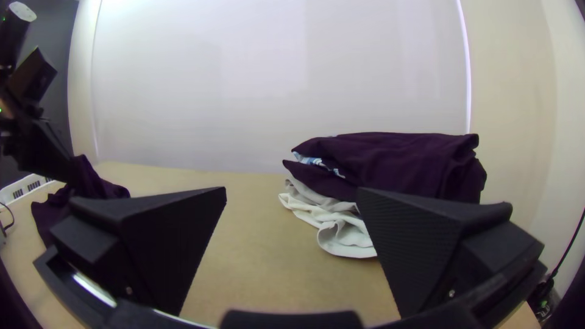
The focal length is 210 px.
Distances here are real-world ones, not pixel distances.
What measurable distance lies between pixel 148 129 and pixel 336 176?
0.82 m

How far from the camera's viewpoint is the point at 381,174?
252 millimetres

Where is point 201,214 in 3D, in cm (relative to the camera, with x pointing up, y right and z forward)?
(-3.1, -3.8, 7.8)

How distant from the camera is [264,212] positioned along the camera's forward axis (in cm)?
37.6

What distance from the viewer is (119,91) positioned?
0.75 m

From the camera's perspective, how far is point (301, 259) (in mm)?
251

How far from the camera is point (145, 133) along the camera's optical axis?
2.499 feet

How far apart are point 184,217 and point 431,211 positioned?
8.3 centimetres

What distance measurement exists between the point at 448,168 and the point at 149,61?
1.01m

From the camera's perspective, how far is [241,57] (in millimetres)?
650

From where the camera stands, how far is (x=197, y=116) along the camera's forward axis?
71.0 cm

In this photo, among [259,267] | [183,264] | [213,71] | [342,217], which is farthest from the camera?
[213,71]

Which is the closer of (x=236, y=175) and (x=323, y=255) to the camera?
(x=323, y=255)

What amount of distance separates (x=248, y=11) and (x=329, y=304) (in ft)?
2.57

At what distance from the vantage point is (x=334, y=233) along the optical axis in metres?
0.27

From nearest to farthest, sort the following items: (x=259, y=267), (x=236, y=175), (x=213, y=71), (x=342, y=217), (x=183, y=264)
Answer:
(x=183, y=264)
(x=259, y=267)
(x=342, y=217)
(x=236, y=175)
(x=213, y=71)

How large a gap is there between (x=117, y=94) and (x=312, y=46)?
37.56 inches

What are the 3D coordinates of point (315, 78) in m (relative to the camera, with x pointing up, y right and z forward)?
(0.190, 0.070, 0.635)

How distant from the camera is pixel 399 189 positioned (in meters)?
0.22

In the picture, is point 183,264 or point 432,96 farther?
point 432,96

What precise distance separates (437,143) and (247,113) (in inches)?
22.58

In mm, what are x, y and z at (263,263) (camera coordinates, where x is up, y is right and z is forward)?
(-166, -39, 243)

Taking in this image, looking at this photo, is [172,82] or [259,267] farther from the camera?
[172,82]
